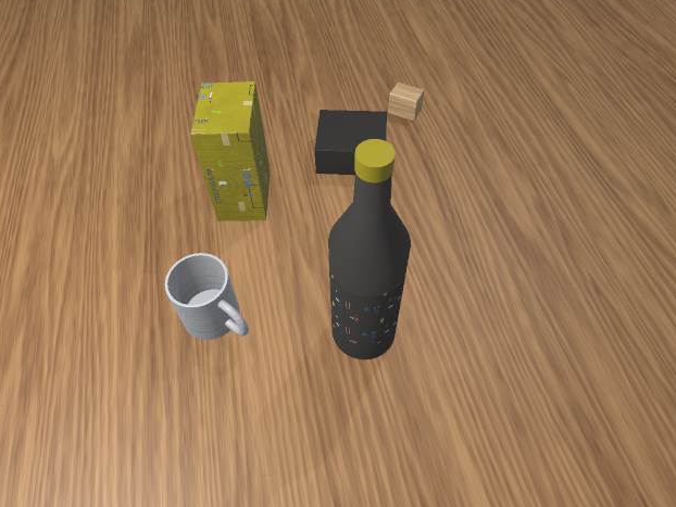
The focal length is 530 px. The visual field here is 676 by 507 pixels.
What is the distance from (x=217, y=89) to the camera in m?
0.645

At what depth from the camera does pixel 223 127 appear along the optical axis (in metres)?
0.607

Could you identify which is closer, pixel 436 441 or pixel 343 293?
pixel 343 293

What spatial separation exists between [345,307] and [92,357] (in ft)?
1.060

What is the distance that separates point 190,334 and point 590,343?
1.547ft

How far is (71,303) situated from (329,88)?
53.3cm

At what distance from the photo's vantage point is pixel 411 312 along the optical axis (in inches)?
26.00

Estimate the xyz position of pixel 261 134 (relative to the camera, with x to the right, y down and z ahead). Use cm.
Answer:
(-10.4, -16.1, 70.1)

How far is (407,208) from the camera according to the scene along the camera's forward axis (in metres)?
0.751

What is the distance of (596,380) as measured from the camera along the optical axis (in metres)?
0.613

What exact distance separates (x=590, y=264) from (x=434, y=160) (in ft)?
0.844

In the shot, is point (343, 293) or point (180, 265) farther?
point (180, 265)

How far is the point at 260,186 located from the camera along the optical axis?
686 millimetres

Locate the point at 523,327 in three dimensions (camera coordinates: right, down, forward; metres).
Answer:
(0.219, 0.087, 0.649)

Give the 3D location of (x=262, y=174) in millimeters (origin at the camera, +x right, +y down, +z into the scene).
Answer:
(-103, -108, 707)

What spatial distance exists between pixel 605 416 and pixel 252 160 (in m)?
0.486

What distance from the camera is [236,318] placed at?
58.2cm

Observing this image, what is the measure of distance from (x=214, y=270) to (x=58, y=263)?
24.3 cm

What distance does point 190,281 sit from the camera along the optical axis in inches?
25.34

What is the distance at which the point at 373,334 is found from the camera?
0.572m
